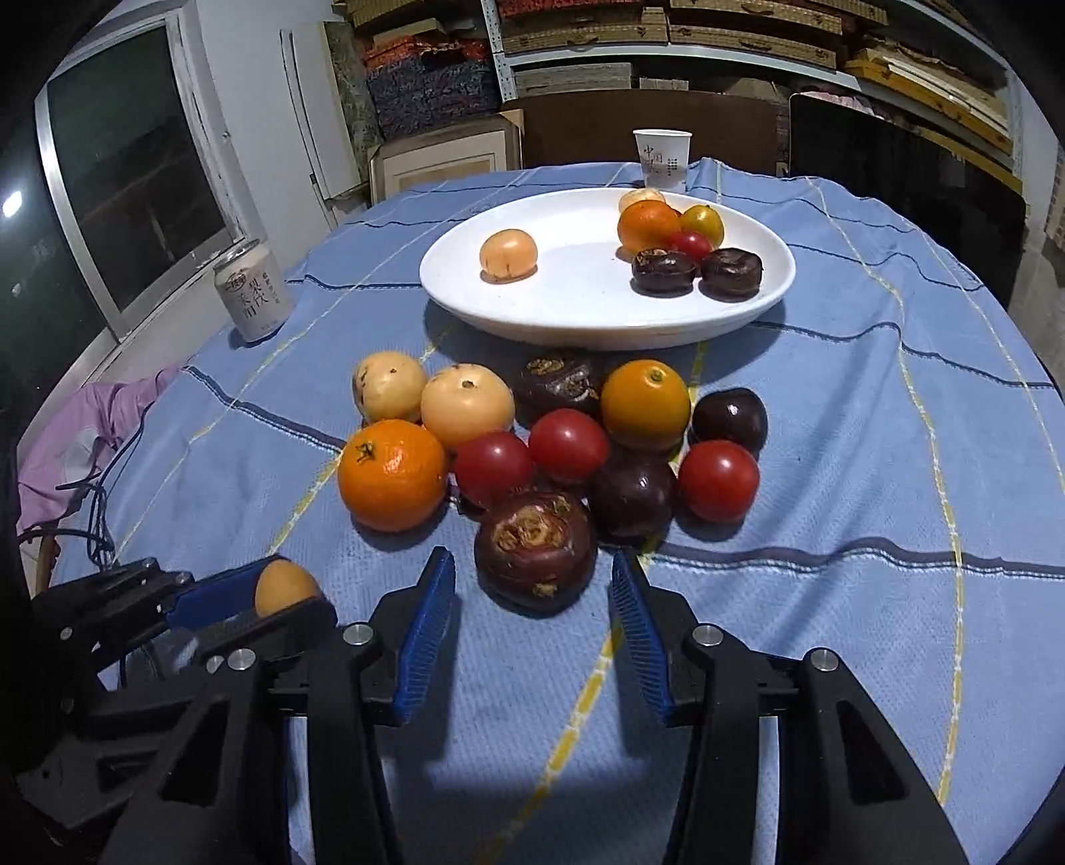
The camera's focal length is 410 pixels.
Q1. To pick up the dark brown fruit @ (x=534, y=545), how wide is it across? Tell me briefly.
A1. 1.6 inches, roughly.

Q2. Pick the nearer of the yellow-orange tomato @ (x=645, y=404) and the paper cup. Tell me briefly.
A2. Pretty sure it's the yellow-orange tomato.

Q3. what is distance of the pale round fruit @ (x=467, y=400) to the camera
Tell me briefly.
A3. It's roughly 6.5 inches from the lens.

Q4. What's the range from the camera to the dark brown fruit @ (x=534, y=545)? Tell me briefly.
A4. It's roughly 5.0 inches from the lens.

